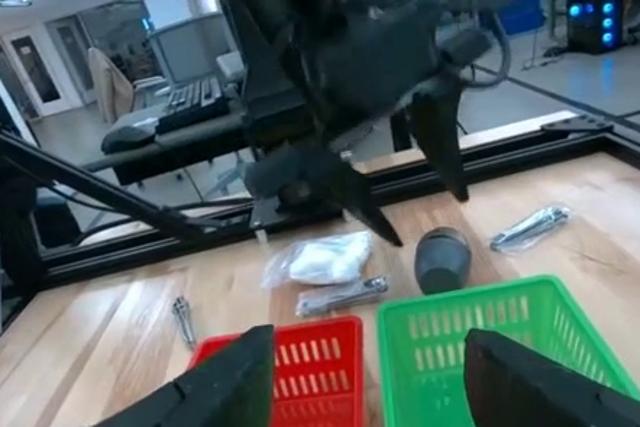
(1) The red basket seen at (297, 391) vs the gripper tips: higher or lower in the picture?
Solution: lower
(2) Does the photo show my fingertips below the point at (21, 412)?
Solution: no
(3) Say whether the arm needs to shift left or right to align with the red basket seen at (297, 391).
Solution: left
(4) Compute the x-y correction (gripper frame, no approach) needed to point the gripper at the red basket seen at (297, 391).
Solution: 1.2 inches to the left, 5.6 inches down
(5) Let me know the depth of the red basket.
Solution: 12.8 inches
